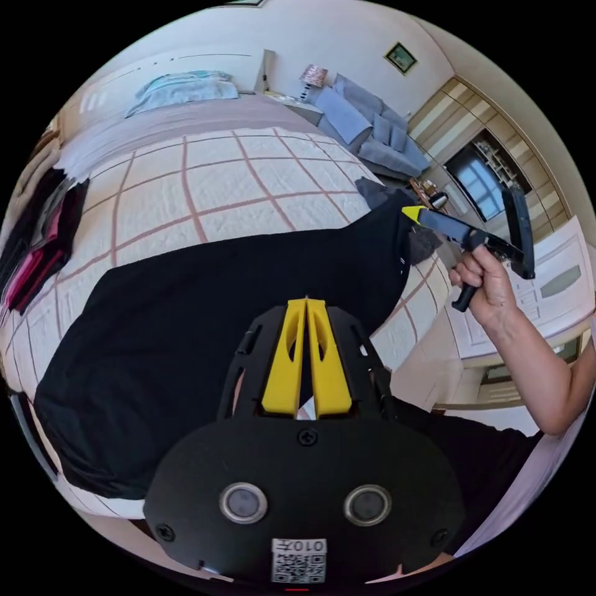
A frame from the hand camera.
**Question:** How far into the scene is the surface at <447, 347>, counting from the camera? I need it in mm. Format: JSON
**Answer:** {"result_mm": 1536}

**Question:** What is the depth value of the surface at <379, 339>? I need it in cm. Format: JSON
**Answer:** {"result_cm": 38.5}

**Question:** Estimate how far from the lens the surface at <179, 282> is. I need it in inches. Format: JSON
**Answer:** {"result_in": 9.9}

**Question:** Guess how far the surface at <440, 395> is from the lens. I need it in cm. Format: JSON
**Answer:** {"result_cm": 130.3}

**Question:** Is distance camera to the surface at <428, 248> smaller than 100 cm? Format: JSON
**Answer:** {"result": true}

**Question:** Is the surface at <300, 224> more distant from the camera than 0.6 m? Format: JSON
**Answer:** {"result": false}

